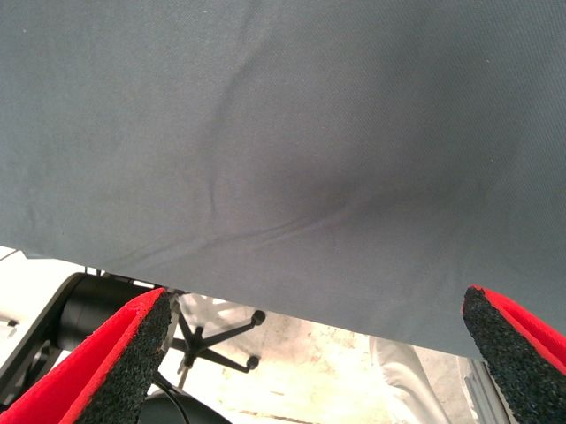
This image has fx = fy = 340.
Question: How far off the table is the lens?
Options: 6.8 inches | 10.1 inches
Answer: 6.8 inches

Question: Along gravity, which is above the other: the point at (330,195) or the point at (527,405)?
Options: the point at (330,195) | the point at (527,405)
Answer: the point at (527,405)

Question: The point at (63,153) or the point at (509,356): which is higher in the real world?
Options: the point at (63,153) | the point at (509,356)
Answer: the point at (509,356)

